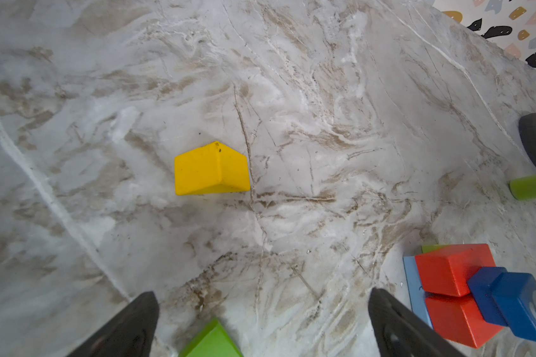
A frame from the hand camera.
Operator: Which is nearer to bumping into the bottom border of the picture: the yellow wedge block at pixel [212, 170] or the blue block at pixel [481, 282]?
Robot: The blue block.
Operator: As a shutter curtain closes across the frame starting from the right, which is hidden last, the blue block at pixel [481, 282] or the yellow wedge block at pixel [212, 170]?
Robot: The yellow wedge block.
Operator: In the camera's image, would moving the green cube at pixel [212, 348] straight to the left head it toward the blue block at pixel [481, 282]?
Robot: No.
